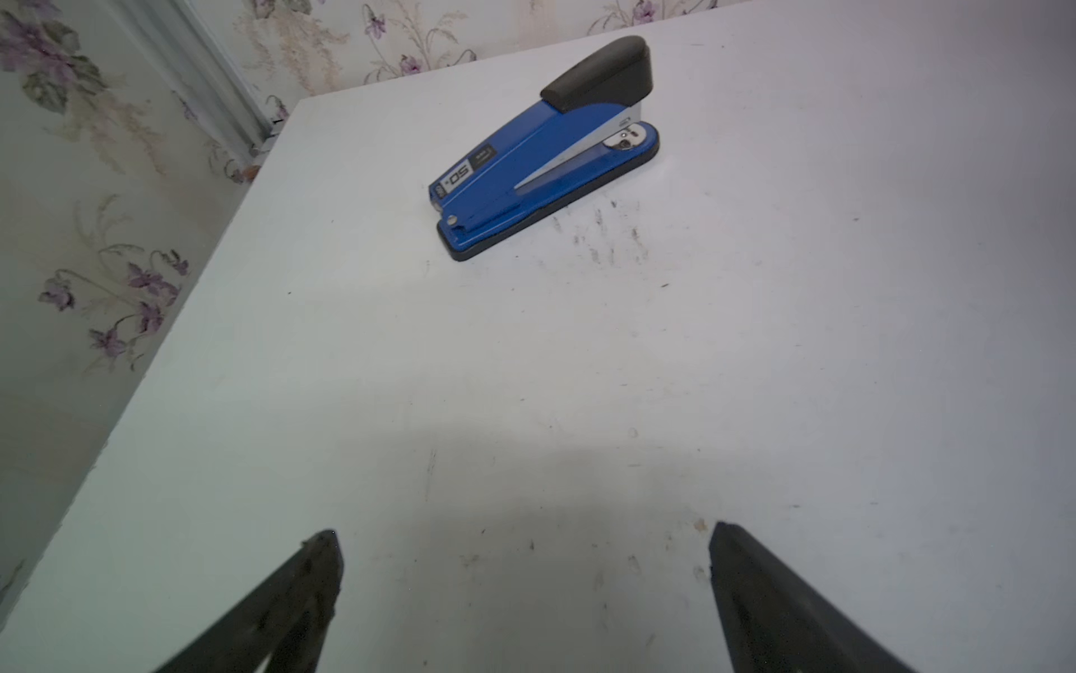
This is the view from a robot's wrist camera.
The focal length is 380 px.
length (the blue stapler): 13.5 centimeters
depth at the blue stapler: 20.6 centimeters
